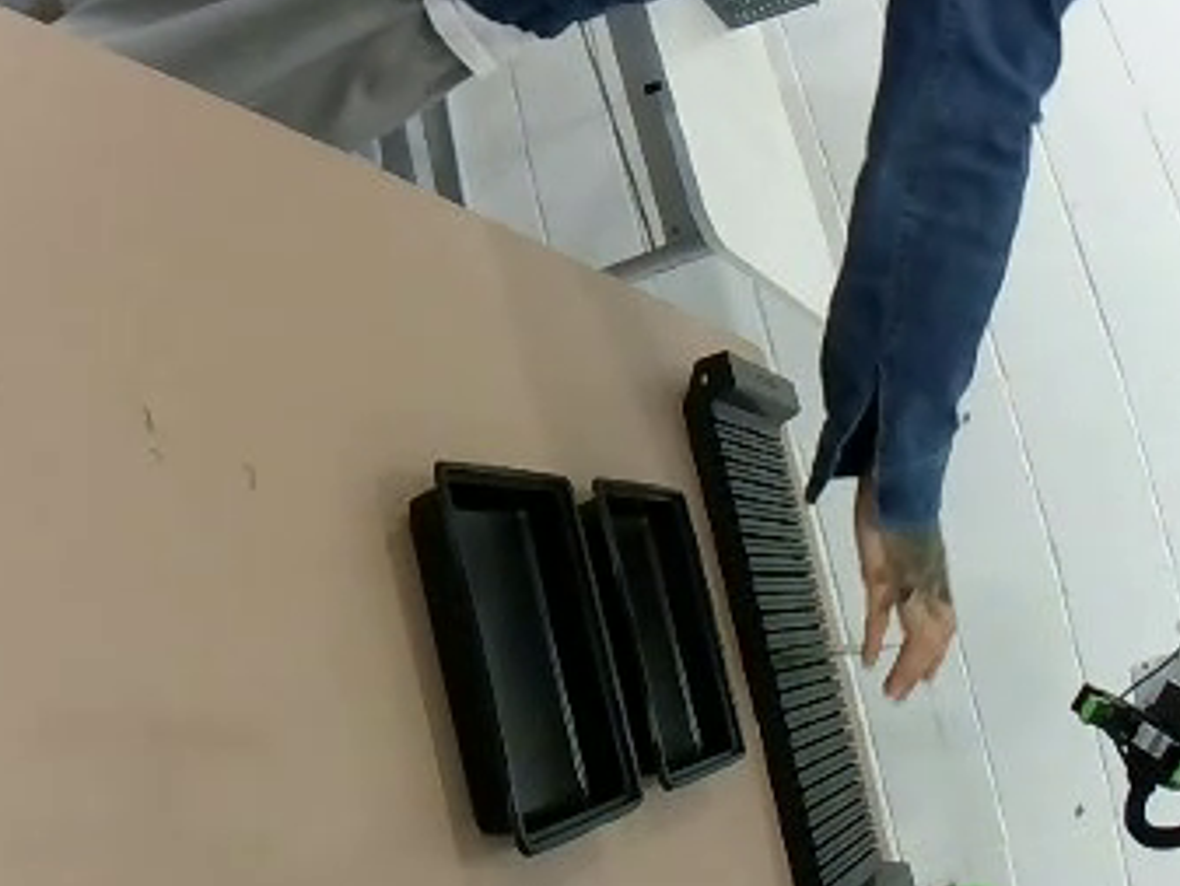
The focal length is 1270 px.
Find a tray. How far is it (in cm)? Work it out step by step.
Location: (554, 716)
Opposite edges: (483, 465), (566, 838)
Apparent span = √((566 - 483)² + (838 - 465)²) = 382 px
True span ≈ 18.9 cm
Distance = focal length × true span / apparent span = 1270 × 18.9 / 382 = 62.8 cm
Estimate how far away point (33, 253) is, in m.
0.419
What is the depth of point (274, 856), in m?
0.455
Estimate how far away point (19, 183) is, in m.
0.418
